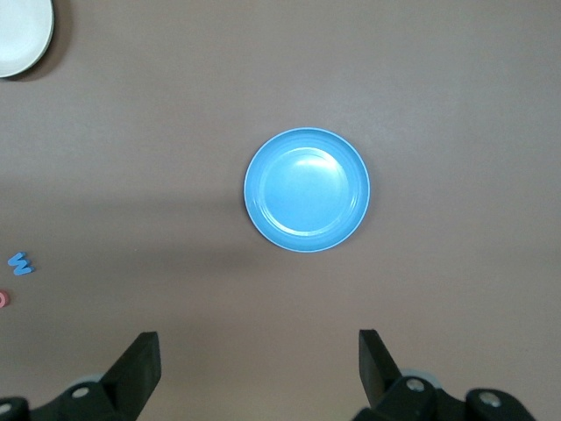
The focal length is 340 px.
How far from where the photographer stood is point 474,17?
1.667 ft

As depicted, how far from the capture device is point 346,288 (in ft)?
1.907

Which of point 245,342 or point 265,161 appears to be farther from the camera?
point 245,342

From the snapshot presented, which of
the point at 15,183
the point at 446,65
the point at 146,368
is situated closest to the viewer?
the point at 146,368

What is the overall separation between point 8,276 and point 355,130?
0.658 metres

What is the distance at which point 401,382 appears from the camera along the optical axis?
0.106 metres

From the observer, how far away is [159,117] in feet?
1.800

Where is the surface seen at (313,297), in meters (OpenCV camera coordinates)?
(0.053, 0.148, 0.586)

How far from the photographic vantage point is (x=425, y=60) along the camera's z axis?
1.707ft

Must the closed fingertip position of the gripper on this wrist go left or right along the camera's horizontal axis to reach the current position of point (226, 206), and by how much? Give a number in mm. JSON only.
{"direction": "left", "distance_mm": 82}

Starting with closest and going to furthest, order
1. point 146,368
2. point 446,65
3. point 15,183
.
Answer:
point 146,368, point 446,65, point 15,183

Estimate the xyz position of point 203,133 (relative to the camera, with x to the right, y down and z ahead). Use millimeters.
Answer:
(-128, -127, 550)

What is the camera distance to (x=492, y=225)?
0.555 m

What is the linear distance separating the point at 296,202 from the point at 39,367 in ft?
1.874

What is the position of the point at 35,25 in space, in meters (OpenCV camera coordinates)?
(-0.384, -0.289, 0.524)

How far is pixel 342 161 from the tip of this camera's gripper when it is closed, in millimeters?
415

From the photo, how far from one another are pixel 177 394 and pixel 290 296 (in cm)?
28.8

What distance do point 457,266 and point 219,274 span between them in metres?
0.403

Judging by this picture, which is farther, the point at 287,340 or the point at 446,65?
the point at 287,340

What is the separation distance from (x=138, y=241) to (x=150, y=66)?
0.950 feet

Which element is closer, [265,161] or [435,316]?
[265,161]

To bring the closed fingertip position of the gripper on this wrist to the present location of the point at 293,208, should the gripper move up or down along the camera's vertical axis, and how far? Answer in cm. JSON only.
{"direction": "up", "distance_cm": 6.6}

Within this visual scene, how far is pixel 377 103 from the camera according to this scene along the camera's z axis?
1.748 feet

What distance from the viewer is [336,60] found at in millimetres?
525

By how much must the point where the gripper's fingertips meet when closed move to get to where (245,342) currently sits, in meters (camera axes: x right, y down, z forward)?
(-0.055, 0.173, 0.440)

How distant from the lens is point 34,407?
24.97 inches

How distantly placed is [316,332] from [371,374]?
0.492 m
